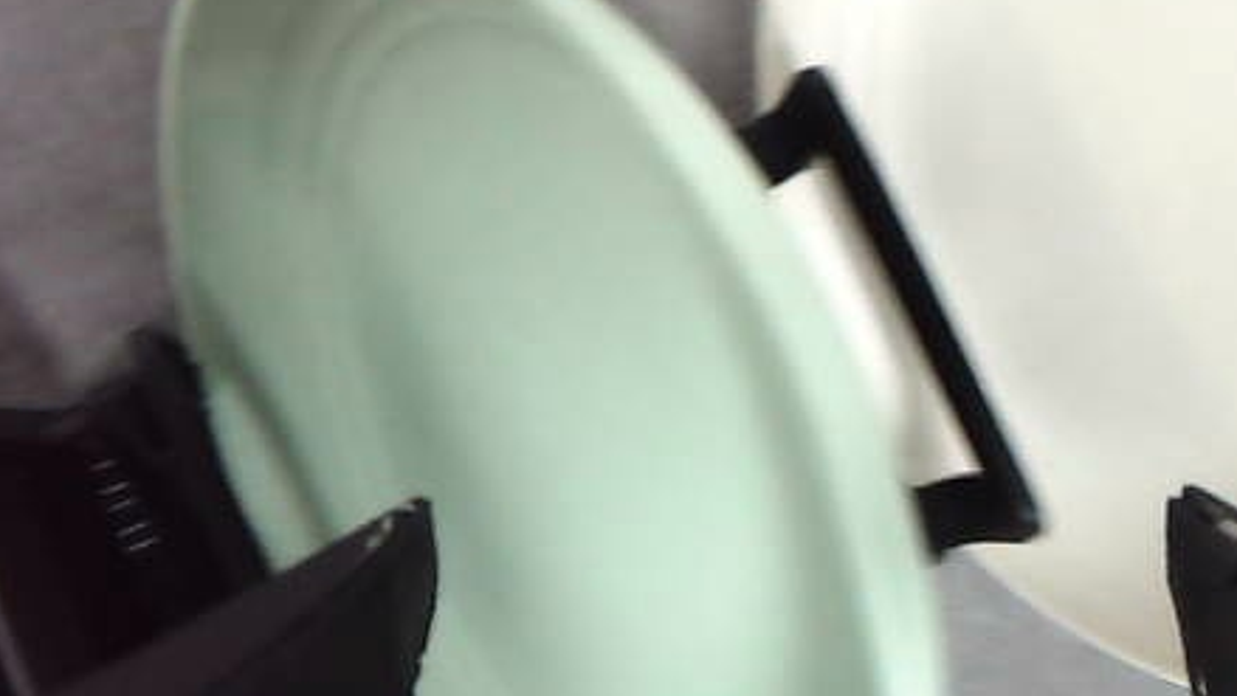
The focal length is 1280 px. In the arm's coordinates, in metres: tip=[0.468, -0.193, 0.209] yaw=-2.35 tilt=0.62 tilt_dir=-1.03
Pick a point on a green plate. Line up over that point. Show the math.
Green plate: pixel (491, 277)
Where the gripper would land: (730, 555)
Gap right in the picture ≈ -0.040 m
Gap up in the picture ≈ 0.049 m
Picture right, in the arm's axes = (cos(yaw), sin(yaw)) = (cos(-2.35), sin(-2.35)) = (-0.703, -0.711)
Picture up, in the arm's axes = (-sin(yaw), cos(yaw)) = (0.711, -0.703)
Move = gap right × picture right + gap up × picture up = -0.040 × (-0.703, -0.711) + 0.049 × (0.711, -0.703) = (0.063, -0.006) m
Goal = tip + move = (0.468, -0.193) + (0.063, -0.006) = (0.531, -0.199) m
Distance to move = √(0.063² + (-0.006)²) = 0.063 m
Lined up before moving (within 0.02 m)? 0.063 ≥ 0.02, so no
